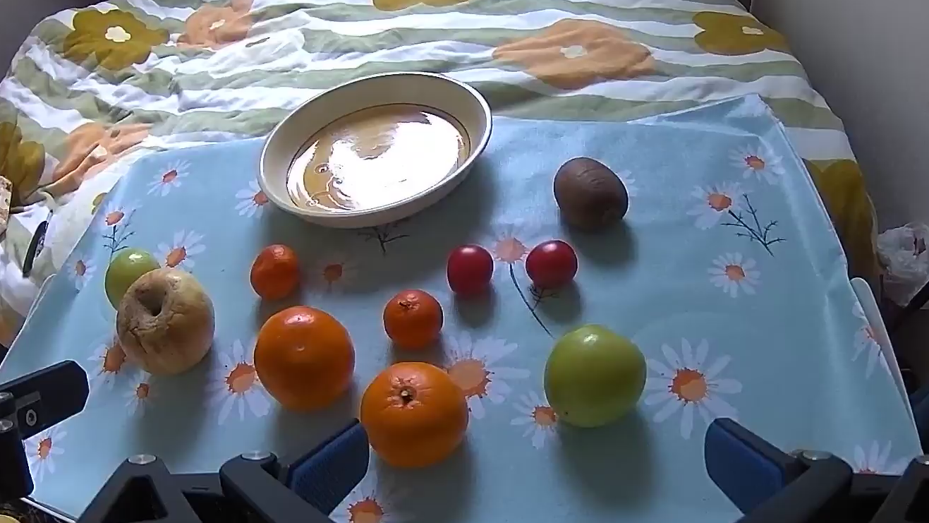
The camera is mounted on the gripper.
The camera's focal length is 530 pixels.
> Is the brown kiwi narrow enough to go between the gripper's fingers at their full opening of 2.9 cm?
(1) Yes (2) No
(2)
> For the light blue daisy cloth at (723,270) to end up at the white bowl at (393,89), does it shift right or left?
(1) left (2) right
(1)
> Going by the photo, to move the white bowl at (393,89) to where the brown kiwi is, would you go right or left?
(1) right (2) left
(1)
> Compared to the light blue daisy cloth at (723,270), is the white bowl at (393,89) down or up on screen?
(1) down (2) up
(2)
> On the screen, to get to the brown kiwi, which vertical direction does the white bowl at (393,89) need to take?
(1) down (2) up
(1)
